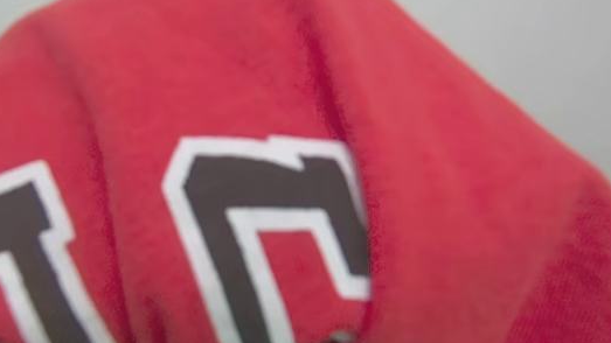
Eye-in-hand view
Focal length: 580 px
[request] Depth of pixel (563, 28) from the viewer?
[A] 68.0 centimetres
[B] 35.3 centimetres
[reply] A
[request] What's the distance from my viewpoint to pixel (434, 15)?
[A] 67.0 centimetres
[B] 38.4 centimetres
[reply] A
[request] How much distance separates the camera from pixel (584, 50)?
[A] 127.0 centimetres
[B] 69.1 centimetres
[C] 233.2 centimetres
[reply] B
